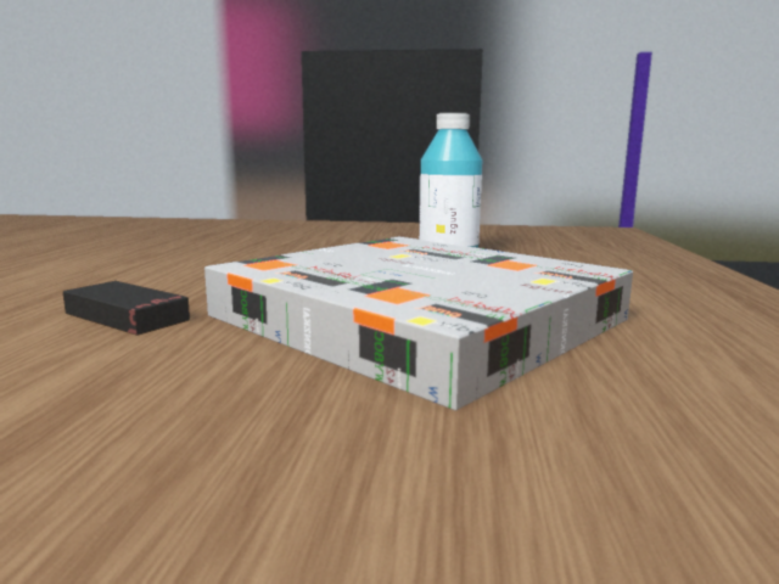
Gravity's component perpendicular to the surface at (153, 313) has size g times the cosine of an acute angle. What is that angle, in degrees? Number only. 89
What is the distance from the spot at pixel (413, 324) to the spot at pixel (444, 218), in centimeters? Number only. 30.1
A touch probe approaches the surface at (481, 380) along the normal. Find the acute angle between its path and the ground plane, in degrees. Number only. 0
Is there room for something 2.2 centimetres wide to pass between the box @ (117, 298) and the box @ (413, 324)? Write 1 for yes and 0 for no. 0
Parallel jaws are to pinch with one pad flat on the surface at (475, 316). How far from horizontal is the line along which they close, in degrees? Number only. 90
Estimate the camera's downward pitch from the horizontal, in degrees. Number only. 14
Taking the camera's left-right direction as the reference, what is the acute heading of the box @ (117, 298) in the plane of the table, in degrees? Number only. 34
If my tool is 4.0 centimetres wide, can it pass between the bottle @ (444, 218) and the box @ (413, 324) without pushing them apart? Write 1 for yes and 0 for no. 1
